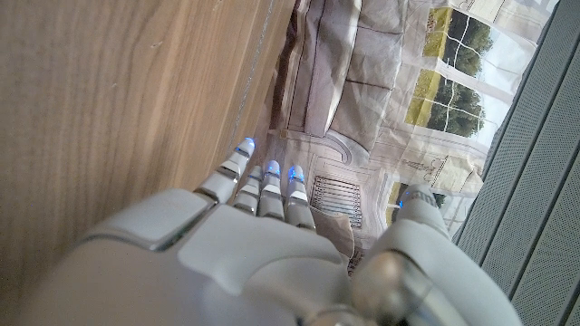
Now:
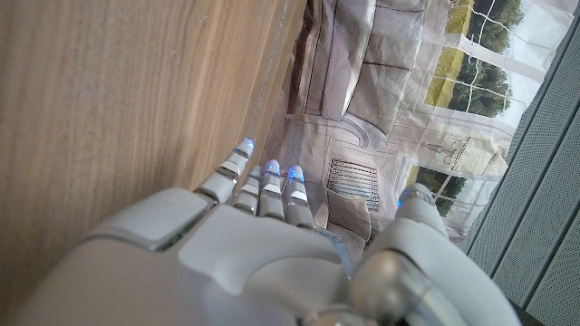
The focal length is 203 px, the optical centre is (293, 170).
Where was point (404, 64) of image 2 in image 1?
[385, 84]
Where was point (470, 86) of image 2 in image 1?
[447, 107]
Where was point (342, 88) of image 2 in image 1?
[324, 105]
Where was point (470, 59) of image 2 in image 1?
[447, 81]
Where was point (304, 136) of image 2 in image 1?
[287, 152]
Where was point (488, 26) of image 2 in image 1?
[462, 51]
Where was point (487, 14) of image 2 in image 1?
[460, 39]
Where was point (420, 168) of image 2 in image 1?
[402, 185]
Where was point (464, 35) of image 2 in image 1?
[440, 59]
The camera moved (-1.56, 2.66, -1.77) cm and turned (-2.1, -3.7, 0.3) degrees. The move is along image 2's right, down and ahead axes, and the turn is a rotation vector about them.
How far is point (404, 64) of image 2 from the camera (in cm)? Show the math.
Same point in image 1: (385, 84)
Lens distortion: small, but non-square pixels can throw off triangulation
Depth ≈ 61.4 cm
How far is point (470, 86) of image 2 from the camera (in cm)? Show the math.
Same point in image 1: (447, 107)
Lens distortion: small, but non-square pixels can throw off triangulation
Depth ≈ 60.5 cm
